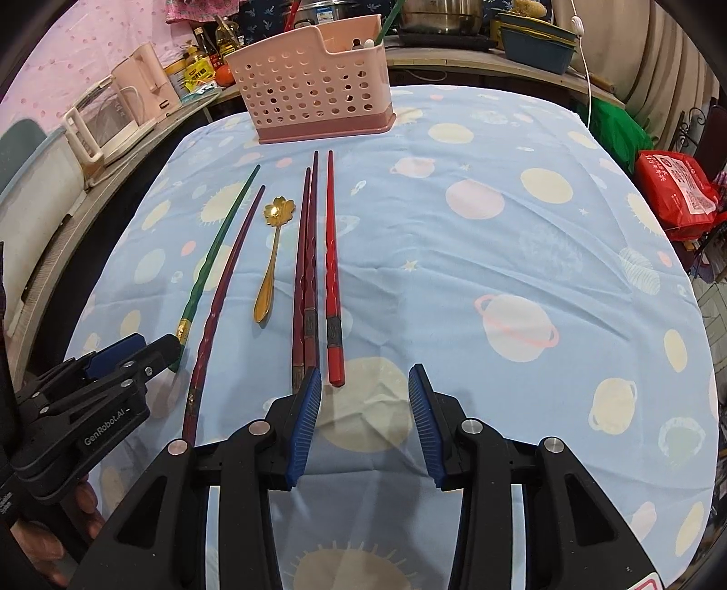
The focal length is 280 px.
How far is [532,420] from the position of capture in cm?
11.7

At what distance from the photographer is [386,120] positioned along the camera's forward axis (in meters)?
0.28

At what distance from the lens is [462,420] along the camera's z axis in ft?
0.27

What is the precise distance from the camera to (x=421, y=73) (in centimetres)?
51.3

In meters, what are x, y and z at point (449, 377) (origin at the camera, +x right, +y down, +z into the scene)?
(0.043, 0.037, 0.137)

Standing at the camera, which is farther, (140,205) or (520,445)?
(140,205)

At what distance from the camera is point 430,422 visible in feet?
0.28

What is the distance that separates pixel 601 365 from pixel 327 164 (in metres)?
0.29

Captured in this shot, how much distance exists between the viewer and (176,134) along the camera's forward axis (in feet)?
1.49

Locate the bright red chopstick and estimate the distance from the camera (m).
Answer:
(331, 254), 0.189 m

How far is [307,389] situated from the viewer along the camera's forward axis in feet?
0.34

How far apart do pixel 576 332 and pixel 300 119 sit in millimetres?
352

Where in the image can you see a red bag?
[677, 186]

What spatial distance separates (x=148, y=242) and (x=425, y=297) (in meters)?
0.32

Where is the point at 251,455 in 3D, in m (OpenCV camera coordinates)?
(-0.031, 0.041, 0.064)

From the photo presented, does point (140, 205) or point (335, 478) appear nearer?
point (335, 478)

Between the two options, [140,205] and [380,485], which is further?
[140,205]

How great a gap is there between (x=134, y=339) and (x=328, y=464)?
17.2cm

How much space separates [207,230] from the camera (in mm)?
240
